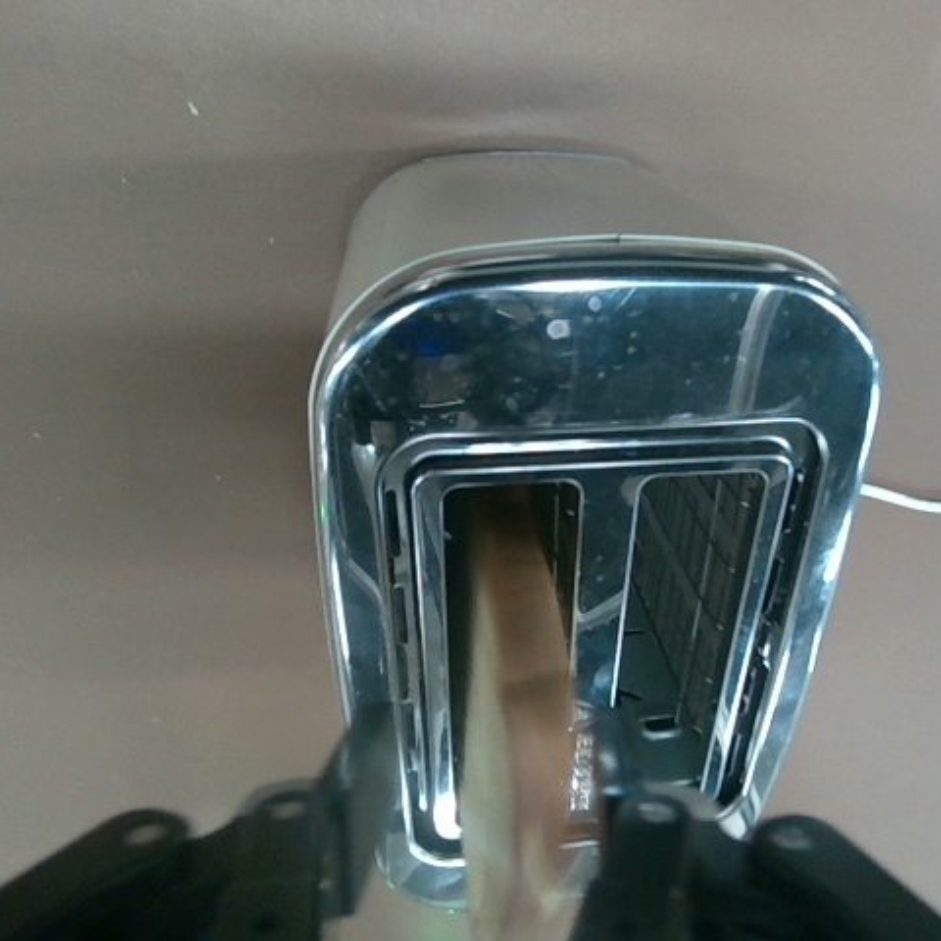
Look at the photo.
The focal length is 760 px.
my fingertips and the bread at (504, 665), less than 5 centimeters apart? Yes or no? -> Yes.
